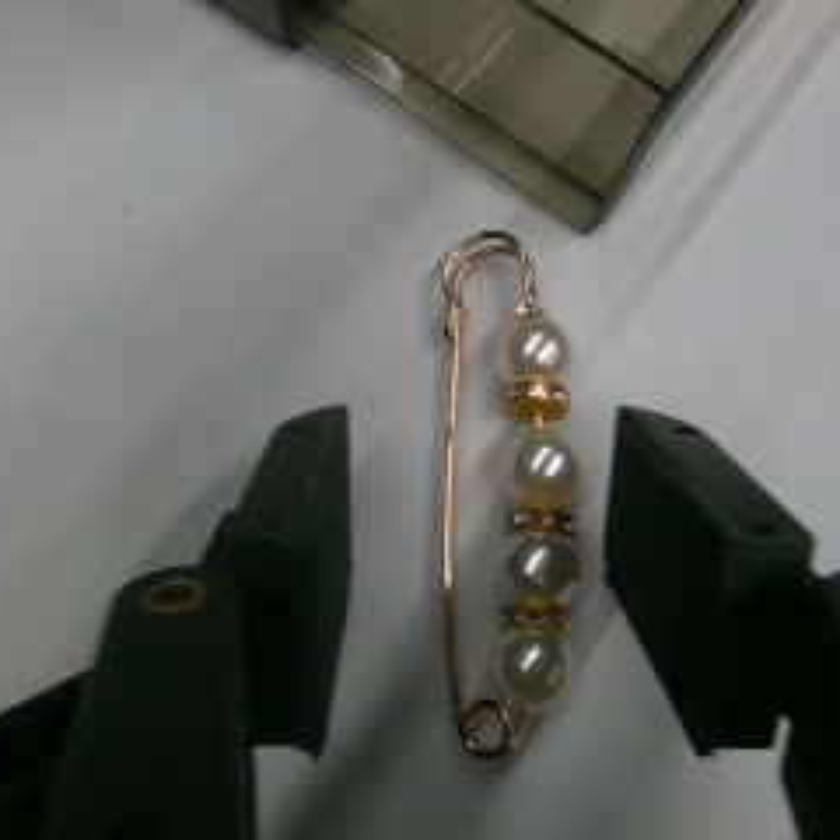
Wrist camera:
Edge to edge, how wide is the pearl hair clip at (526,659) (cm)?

2.0 cm.

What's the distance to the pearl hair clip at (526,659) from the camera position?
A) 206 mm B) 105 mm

B

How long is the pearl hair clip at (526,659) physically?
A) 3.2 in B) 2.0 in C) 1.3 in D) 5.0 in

A

